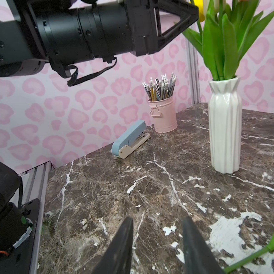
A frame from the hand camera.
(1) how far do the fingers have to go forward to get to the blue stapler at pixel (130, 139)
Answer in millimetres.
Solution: Approx. 369 millimetres.
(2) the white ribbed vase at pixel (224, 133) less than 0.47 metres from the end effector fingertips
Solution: Yes.
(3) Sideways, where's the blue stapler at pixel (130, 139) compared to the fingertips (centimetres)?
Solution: Left by 8.7 centimetres.
